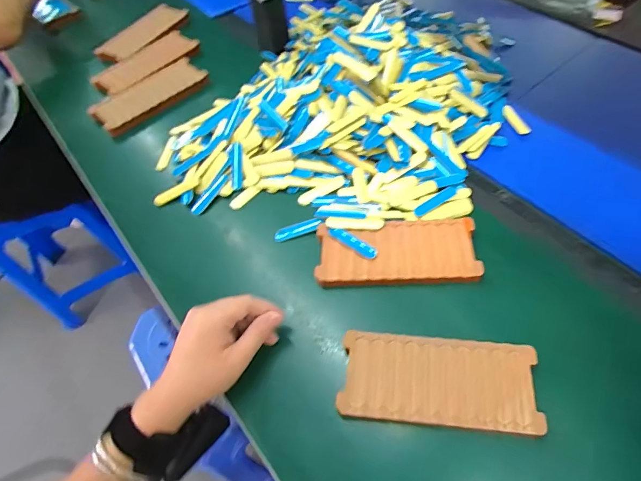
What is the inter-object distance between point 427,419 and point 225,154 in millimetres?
393

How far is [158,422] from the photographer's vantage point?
32.3 cm

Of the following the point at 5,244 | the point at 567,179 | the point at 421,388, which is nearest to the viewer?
the point at 421,388

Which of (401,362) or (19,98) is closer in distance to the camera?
(401,362)

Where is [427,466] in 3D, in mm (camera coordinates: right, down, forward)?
(102, 212, 343)

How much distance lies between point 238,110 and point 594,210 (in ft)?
1.558

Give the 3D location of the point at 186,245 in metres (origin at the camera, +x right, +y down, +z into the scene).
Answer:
(-0.161, 0.006, 0.477)

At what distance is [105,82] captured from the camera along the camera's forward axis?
63.6 cm

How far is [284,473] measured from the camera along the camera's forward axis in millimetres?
322

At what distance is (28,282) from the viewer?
111.4 centimetres

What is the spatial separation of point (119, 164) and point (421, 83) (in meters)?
0.429

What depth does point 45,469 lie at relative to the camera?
0.391 metres

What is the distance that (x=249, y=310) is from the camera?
35.5cm

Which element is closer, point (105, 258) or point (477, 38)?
point (477, 38)

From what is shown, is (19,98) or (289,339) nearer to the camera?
(289,339)

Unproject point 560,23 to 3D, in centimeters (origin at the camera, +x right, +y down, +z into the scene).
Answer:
(42.7, -38.6, 63.3)

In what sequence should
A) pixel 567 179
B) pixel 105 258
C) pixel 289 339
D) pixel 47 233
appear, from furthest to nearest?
pixel 105 258 > pixel 47 233 > pixel 567 179 > pixel 289 339

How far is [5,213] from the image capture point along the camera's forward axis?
0.871 metres

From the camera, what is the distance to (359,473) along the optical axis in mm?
337

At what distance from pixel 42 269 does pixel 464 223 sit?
1.194m

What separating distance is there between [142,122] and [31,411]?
1410 millimetres

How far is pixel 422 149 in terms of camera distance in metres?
0.463

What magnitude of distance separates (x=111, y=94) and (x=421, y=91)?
0.465 metres
